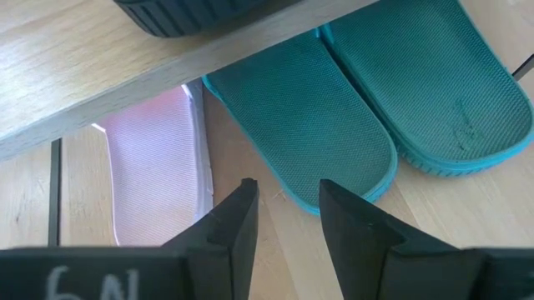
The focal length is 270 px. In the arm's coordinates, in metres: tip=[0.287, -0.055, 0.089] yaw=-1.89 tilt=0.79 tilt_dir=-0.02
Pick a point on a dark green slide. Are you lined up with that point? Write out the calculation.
Dark green slide: pixel (286, 92)
Spot straight below the gripper: (317, 221)
Error right in the image: about -0.017 m
Error up in the image: about 0.099 m
Image right, in the arm's axes = (cos(yaw), sin(yaw)) = (cos(-1.89), sin(-1.89)) = (-0.314, -0.949)
Image up, in the arm's axes = (-sin(yaw), cos(yaw)) = (0.949, -0.314)
Move = error right * image right + error up * image up = -0.017 * (-0.314, -0.949) + 0.099 * (0.949, -0.314) = (0.099, -0.015) m
Goal = tip + move = (0.287, -0.055) + (0.099, -0.015) = (0.386, -0.070) m
Distance to move = sqrt(0.099^2 + (-0.015)^2) = 0.100 m
Lined up (within 0.02 m)? 0.100 >= 0.02, so no
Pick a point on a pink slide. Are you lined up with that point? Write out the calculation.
Pink slide: pixel (154, 132)
Spot straight below the gripper: (317, 221)
Error right in the image: about -0.138 m
Error up in the image: about 0.082 m
Image right, in the arm's axes = (cos(yaw), sin(yaw)) = (cos(-1.89), sin(-1.89)) = (-0.314, -0.949)
Image up, in the arm's axes = (-sin(yaw), cos(yaw)) = (0.949, -0.314)
Move = error right * image right + error up * image up = -0.138 * (-0.314, -0.949) + 0.082 * (0.949, -0.314) = (0.121, 0.105) m
Goal = tip + move = (0.287, -0.055) + (0.121, 0.105) = (0.408, 0.050) m
Distance to move = sqrt(0.121^2 + 0.105^2) = 0.160 m
Lined up (within 0.02 m)? 0.160 >= 0.02, so no
